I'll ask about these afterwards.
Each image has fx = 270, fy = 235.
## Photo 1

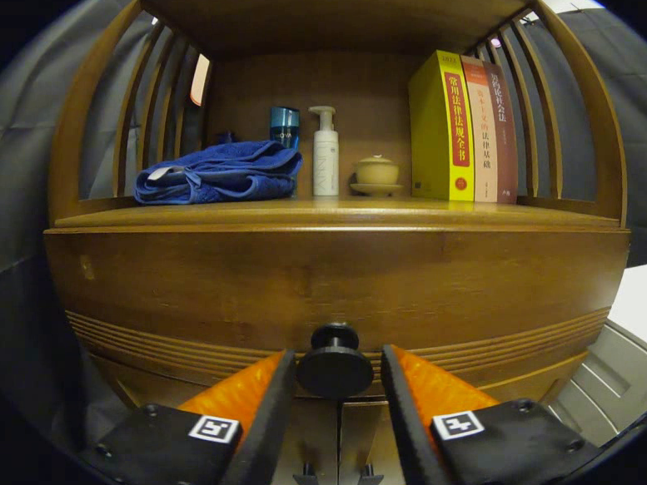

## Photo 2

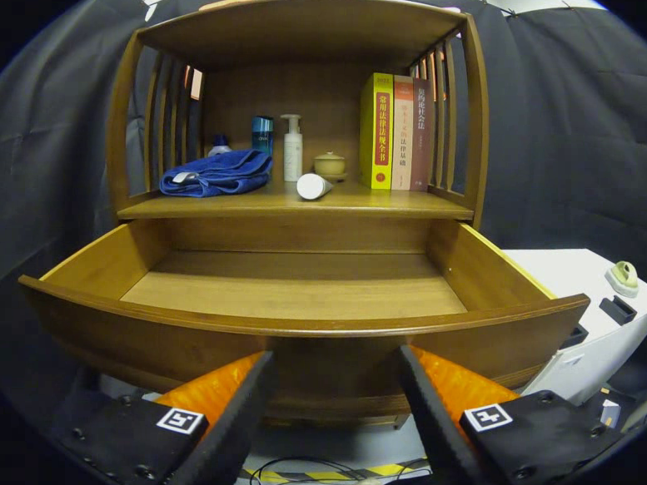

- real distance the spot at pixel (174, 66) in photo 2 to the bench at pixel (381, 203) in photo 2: 56.0 cm.
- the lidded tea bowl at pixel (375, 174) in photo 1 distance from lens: 43.0 cm.
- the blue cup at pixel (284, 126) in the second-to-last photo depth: 43.5 cm.
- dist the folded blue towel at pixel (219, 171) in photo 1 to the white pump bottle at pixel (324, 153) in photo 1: 25.7 cm.
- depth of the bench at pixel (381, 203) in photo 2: 37.9 cm.
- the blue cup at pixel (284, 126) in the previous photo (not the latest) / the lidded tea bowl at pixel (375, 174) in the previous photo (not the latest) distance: 18.8 cm.
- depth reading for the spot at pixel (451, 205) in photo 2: 38.2 cm.
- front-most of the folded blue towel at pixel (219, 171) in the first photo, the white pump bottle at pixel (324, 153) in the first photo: The folded blue towel.
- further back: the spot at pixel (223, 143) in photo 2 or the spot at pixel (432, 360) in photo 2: The spot at pixel (223, 143) in photo 2.
